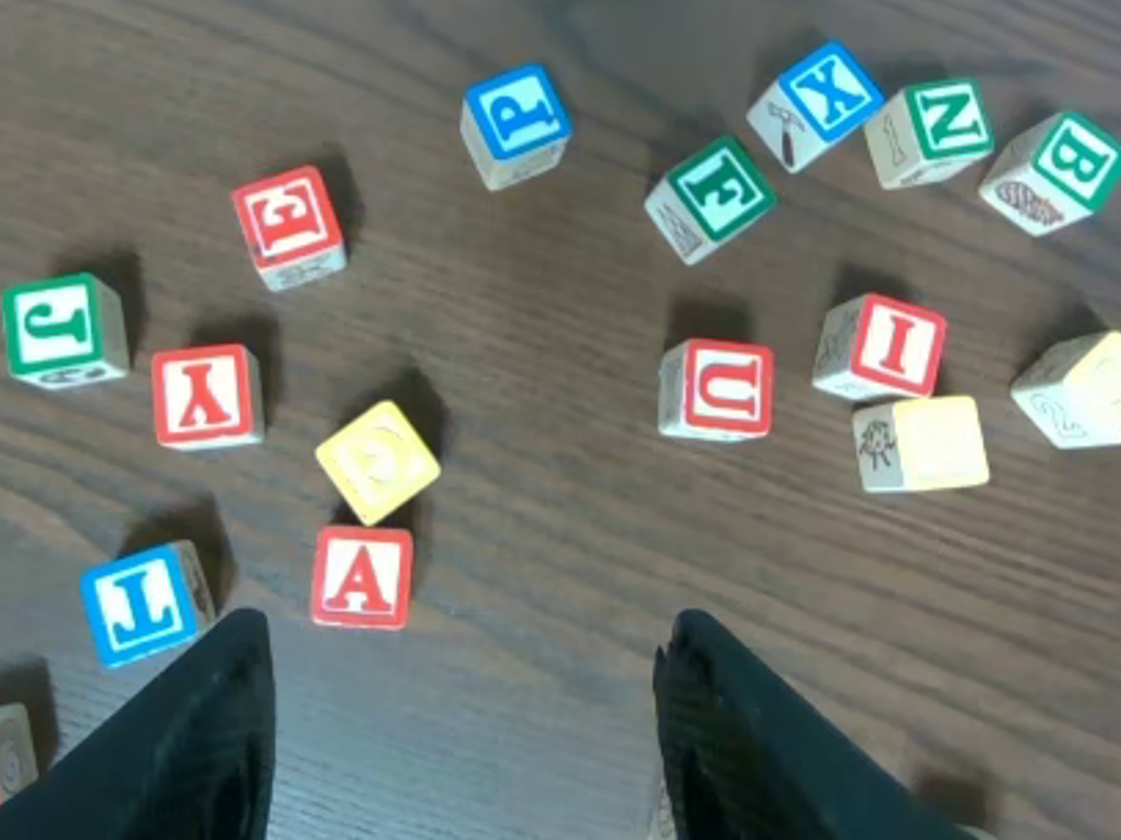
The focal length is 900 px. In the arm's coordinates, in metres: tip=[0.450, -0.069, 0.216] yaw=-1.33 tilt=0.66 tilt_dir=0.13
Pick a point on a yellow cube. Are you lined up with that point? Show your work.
Yellow cube: pixel (378, 464)
Spot straight below the gripper: (402, 574)
Offset right in the picture: about -0.009 m
Offset up in the picture: about 0.034 m
Picture right, in the arm's axes = (cos(yaw), sin(yaw)) = (cos(-1.33), sin(-1.33)) = (0.238, -0.971)
Picture up, in the arm's axes = (-sin(yaw), cos(yaw)) = (0.971, 0.238)
Move = offset right * picture right + offset up * picture up = -0.009 * (0.238, -0.971) + 0.034 * (0.971, 0.238) = (0.031, 0.017) m
New position = tip + move = (0.450, -0.069) + (0.031, 0.017) = (0.481, -0.052) m
Distance to move = sqrt(0.031^2 + 0.017^2) = 0.035 m
Lined up (within 0.02 m)? 0.035 >= 0.02, so no
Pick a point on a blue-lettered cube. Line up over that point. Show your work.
Blue-lettered cube: pixel (819, 106)
Spot straight below the gripper: (402, 574)
Offset right in the picture: about 0.144 m
Offset up in the picture: about 0.163 m
Picture right, in the arm's axes = (cos(yaw), sin(yaw)) = (cos(-1.33), sin(-1.33)) = (0.238, -0.971)
Picture up, in the arm's axes = (-sin(yaw), cos(yaw)) = (0.971, 0.238)
Move = offset right * picture right + offset up * picture up = 0.144 * (0.238, -0.971) + 0.163 * (0.971, 0.238) = (0.193, -0.101) m
New position = tip + move = (0.450, -0.069) + (0.193, -0.101) = (0.643, -0.170) m
Distance to move = sqrt(0.193^2 + (-0.101)^2) = 0.218 m
Lined up to begin with (within 0.02 m)? 0.218 >= 0.02, so no
